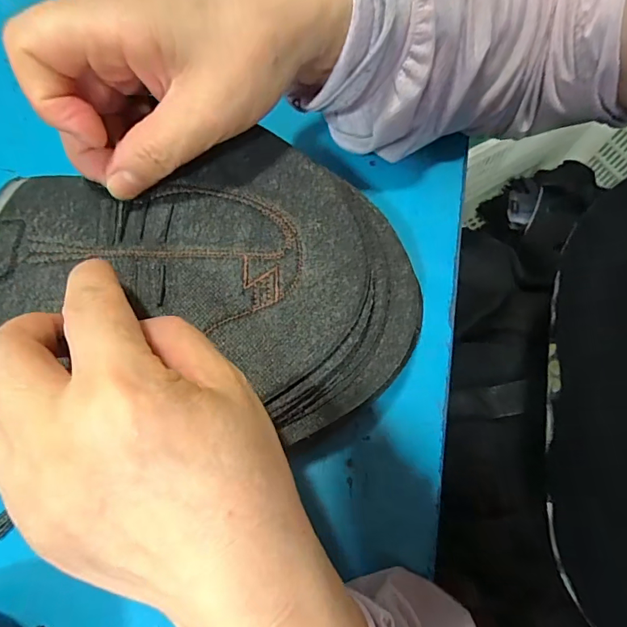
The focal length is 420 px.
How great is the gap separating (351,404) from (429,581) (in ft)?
0.32

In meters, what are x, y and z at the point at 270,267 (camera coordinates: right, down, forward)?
(-0.021, -0.020, 0.195)

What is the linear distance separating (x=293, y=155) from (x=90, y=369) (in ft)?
0.48

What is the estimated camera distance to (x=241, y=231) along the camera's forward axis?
0.20 meters

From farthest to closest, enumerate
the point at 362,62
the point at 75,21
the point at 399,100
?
the point at 399,100
the point at 362,62
the point at 75,21

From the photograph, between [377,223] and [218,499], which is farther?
[377,223]

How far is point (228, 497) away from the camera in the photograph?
117mm

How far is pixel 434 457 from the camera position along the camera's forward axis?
0.24m

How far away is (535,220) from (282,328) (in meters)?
1.01

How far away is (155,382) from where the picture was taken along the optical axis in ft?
0.38

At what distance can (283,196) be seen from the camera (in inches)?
8.23

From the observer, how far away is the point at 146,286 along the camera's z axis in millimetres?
186

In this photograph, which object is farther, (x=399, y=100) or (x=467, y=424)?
(x=467, y=424)

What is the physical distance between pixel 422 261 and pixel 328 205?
9.8cm

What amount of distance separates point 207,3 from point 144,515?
0.18m

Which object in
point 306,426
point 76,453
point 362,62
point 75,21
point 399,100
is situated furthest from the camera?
point 399,100

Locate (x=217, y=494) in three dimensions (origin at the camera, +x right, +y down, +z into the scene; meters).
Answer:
(-0.028, 0.053, 0.116)

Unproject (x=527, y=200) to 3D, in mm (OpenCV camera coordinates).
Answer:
(474, -249, 1040)

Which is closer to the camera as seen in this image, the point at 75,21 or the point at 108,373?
the point at 108,373

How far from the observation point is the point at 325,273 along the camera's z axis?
19.8cm

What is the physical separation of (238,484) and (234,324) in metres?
0.08

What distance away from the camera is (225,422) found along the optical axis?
12.5cm

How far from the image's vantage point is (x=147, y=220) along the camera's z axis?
0.649ft
